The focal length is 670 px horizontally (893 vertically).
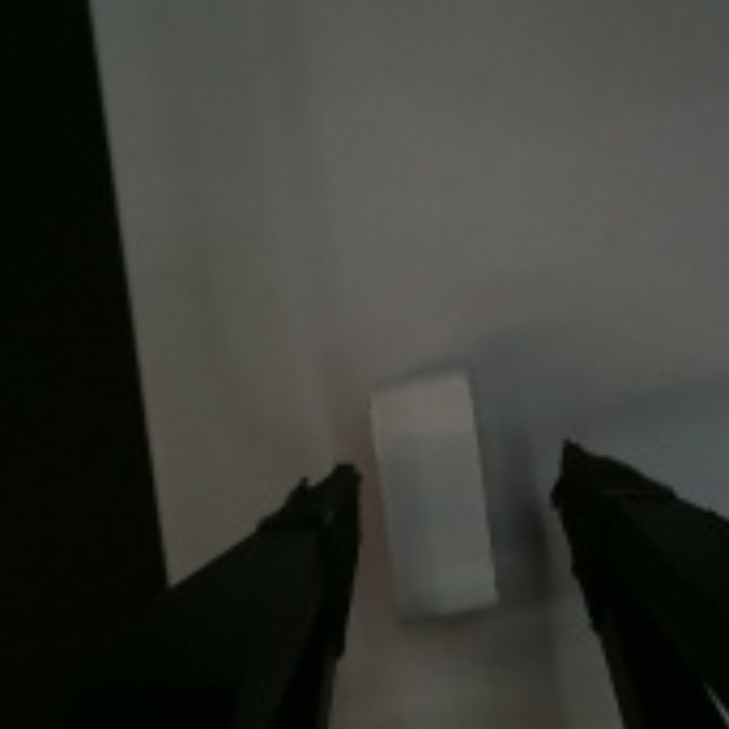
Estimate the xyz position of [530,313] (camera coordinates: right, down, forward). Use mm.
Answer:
(38, -9, 150)

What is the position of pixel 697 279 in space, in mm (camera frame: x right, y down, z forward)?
(75, -14, 145)

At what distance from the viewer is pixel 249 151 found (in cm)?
15.7

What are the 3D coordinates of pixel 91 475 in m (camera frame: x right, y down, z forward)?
(-0.066, 0.021, 0.169)

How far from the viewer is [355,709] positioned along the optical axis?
0.159 meters

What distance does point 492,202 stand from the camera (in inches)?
5.89

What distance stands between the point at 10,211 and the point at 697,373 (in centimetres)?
16.6

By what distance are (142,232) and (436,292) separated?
6.9cm

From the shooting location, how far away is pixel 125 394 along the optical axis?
169 mm

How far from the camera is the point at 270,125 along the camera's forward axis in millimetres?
157

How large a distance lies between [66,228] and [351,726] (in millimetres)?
114

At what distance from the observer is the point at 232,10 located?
6.36 inches

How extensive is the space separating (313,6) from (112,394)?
0.275 feet

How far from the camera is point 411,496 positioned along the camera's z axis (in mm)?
143

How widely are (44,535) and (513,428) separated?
0.116m

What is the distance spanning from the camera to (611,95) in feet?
0.479

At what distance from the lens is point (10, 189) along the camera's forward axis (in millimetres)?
173

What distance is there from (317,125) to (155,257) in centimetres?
4.4
